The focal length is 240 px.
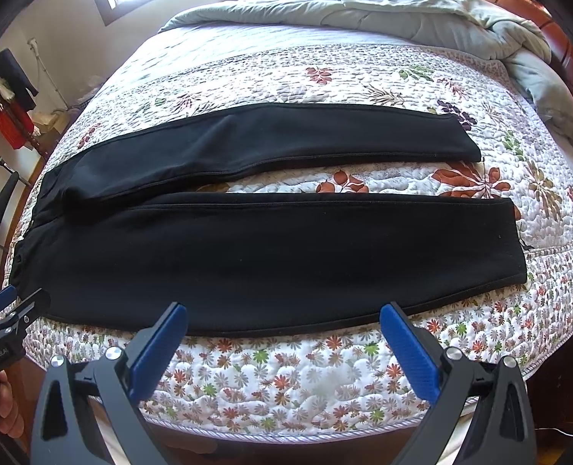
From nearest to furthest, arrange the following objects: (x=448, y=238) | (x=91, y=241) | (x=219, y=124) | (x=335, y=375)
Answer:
(x=335, y=375)
(x=448, y=238)
(x=91, y=241)
(x=219, y=124)

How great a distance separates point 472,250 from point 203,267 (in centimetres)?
28.9

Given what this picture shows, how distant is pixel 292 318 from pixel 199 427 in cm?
14.9

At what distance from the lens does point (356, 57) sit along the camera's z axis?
431 mm

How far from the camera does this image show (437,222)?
0.702 feet

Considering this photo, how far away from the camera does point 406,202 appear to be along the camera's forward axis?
227 mm

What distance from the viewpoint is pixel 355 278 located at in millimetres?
203

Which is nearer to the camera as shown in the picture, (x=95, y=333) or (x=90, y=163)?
(x=95, y=333)

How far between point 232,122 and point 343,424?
1.272 ft

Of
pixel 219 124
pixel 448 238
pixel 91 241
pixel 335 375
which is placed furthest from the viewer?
pixel 219 124

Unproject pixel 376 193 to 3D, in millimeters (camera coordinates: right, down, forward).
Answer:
(96, -42, 234)

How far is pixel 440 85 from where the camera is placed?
35.0 cm

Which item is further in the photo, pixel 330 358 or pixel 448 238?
pixel 448 238

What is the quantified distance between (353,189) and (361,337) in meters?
0.154

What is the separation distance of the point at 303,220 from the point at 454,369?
0.624 ft

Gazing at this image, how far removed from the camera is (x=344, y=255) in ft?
0.697

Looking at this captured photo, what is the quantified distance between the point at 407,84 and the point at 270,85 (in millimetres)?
273

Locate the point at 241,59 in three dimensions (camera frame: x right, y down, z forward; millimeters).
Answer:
(-119, -471, 499)

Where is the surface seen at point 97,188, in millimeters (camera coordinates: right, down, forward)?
(-286, -70, 265)

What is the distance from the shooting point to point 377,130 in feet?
0.900

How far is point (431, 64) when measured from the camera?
395 mm

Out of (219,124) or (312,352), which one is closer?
(312,352)

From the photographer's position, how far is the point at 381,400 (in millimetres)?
153
